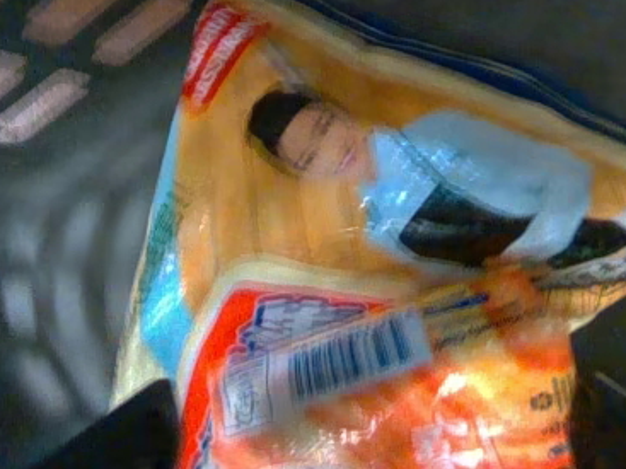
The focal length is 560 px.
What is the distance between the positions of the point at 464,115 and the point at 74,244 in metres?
0.13

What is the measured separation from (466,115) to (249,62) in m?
0.05

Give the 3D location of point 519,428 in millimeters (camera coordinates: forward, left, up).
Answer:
(90, -34, -32)

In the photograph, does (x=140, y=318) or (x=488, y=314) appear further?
(x=140, y=318)

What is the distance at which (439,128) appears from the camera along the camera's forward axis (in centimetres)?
11.1

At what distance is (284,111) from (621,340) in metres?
0.12

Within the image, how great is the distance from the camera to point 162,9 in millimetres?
138

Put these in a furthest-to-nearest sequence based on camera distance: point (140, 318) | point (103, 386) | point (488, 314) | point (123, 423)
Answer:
1. point (103, 386)
2. point (140, 318)
3. point (488, 314)
4. point (123, 423)

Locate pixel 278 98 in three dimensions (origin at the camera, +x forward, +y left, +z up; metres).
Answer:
(0.115, 0.007, 0.028)

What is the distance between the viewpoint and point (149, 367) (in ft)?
0.41

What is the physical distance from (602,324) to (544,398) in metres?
0.09

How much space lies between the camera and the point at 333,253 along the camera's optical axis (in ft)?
0.38

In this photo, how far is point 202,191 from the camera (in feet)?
0.38

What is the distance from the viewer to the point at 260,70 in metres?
0.12

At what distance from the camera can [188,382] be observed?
0.11 metres

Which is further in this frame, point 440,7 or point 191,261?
point 440,7

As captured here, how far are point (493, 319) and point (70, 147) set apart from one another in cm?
13.4

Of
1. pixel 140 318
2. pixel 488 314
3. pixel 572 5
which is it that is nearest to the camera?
pixel 488 314

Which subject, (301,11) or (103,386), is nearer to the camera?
(301,11)

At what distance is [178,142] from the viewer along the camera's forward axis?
120 mm

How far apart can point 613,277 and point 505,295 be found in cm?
3.0

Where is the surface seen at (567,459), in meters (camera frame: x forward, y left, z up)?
(0.090, -0.043, -0.038)

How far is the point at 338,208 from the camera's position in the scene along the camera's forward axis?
114mm
